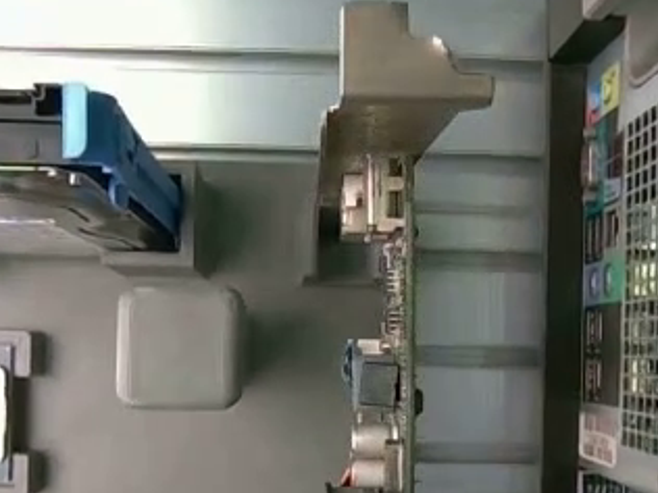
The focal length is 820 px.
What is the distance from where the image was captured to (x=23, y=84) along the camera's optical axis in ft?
1.119

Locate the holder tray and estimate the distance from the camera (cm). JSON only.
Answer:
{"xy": [76, 319], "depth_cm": 32.2}

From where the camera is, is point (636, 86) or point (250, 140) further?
point (250, 140)

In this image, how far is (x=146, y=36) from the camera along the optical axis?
34.4cm

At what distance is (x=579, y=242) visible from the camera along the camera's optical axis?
1.050ft

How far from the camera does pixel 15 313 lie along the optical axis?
1.054 feet

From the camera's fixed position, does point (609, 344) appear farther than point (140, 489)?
No

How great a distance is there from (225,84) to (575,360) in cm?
17.7

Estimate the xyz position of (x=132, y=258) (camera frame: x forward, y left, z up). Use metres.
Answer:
(0.290, 0.069, -0.005)

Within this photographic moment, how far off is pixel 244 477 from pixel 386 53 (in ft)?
0.751

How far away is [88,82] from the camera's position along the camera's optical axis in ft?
1.120

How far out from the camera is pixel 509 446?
1.064 ft

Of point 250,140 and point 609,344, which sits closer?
point 609,344

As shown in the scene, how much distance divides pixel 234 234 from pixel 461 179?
9.4cm

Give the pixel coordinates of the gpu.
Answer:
[388,362]

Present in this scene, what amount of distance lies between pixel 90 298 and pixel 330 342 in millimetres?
96

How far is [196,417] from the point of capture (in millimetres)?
319

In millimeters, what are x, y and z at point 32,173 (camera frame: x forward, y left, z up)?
(184, 66, 16)

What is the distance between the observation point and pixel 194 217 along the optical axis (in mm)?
292
